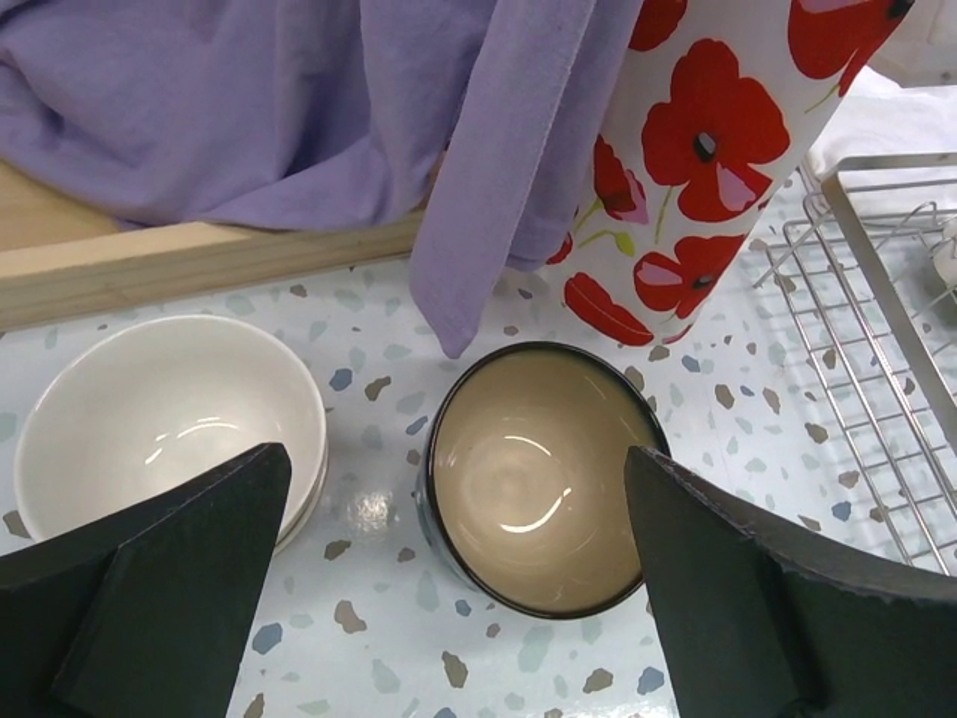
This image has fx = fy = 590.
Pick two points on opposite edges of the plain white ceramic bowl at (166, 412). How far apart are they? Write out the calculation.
True size ≈ 11.5 cm
Edges: (26, 422), (326, 439)
Apparent size = √((326 - 26)² + (439 - 422)²) = 300 px
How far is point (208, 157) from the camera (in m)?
0.31
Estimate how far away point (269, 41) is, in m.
0.29
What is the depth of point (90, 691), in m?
0.07
